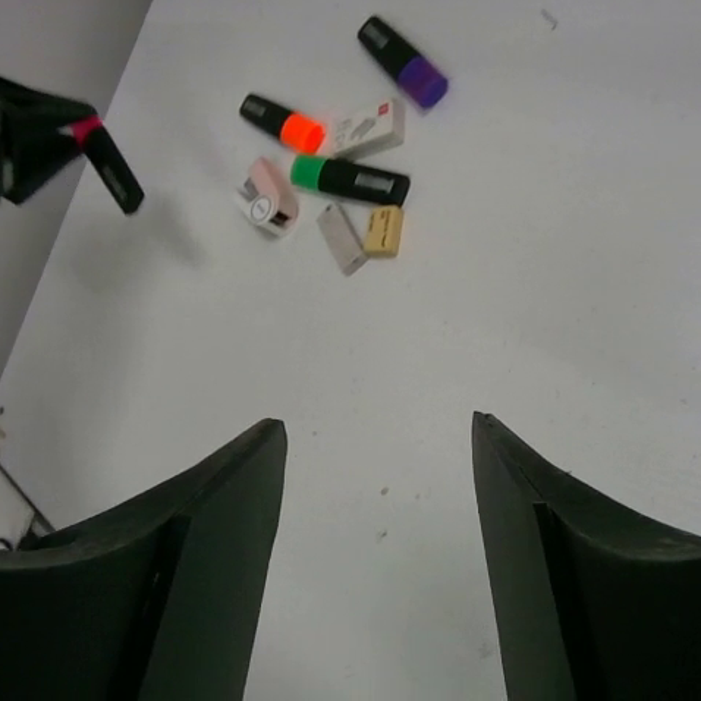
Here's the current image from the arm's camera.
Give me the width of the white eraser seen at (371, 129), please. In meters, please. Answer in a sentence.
A gripper closing on the white eraser seen at (371, 129) needs an opening of about 0.033 meters.
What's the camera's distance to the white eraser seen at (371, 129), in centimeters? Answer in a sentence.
In camera coordinates, the white eraser seen at (371, 129) has a depth of 41.5 centimeters.
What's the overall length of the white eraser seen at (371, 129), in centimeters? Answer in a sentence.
Taking its longest dimension, the white eraser seen at (371, 129) measures about 5.8 centimeters.
